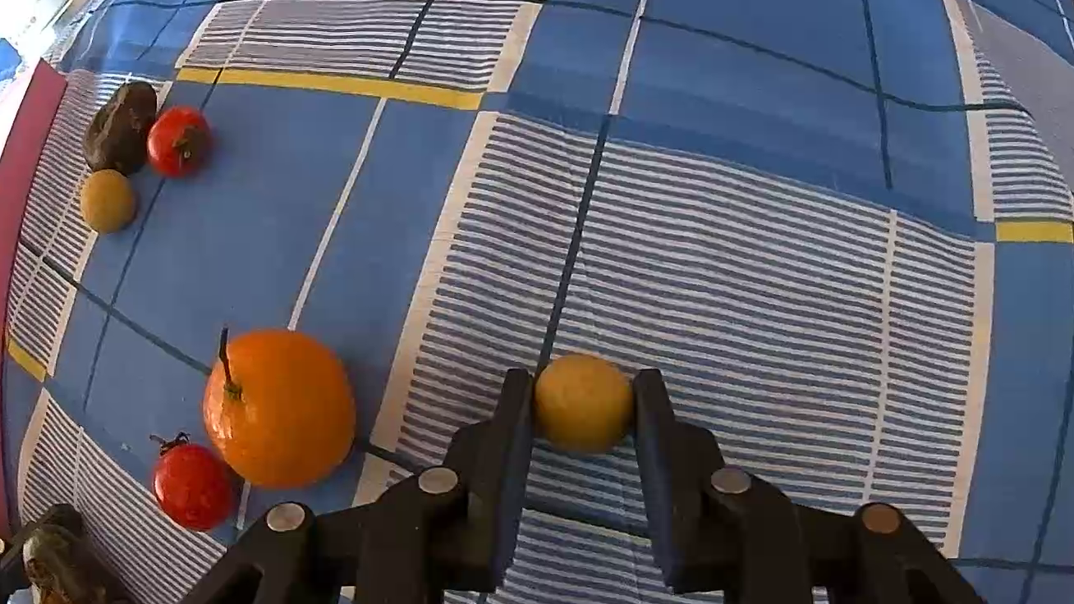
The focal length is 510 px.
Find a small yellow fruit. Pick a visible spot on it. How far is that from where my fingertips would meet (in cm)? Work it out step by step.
Where the fingertips would meet: at (586, 389), depth ≈ 12.9 cm
Small yellow fruit: at (581, 393), depth ≈ 10.9 cm
Forward = object depth − fingertip depth = 10.9 − 12.9 = -2.0 cm
Right of the fingertips ≈ -0.1 cm
Down from the fingertips ≈ -0.5 cm
Total distance = √(forward² + right² + down²) = √((-2.0)² + (-0.1)² + (-0.5)²) = 2.1 cm
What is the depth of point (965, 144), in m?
0.141
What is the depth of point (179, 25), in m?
0.184
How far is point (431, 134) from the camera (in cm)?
15.2
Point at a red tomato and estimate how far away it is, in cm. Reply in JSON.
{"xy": [180, 134], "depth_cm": 13.8}
